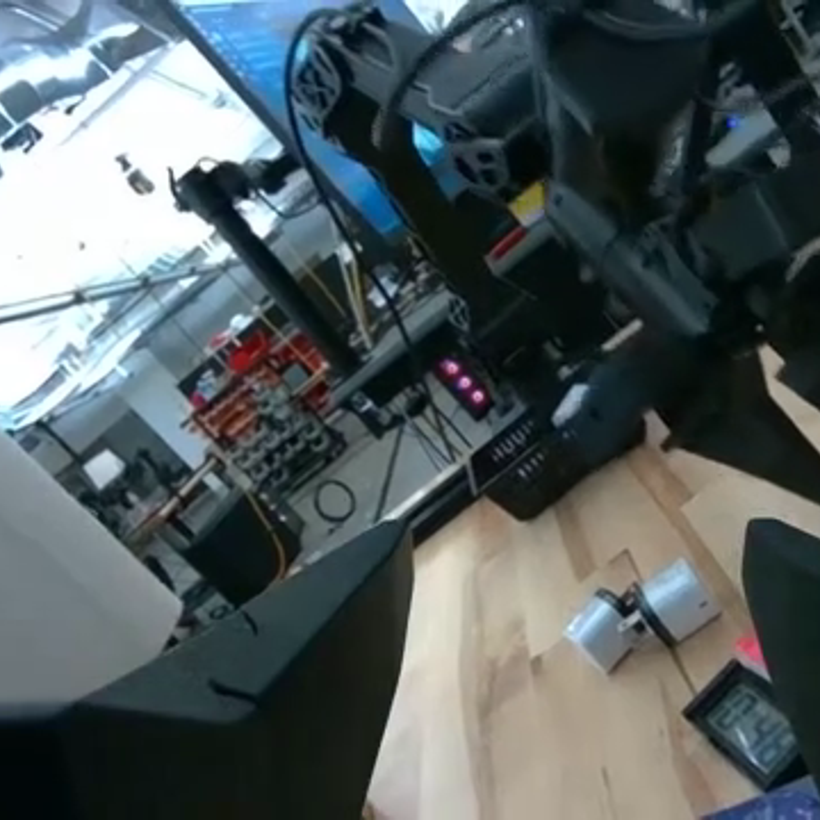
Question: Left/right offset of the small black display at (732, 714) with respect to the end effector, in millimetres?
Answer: Right 80 millimetres.

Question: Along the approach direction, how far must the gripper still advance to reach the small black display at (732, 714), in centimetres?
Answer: Roughly 14.8 centimetres.

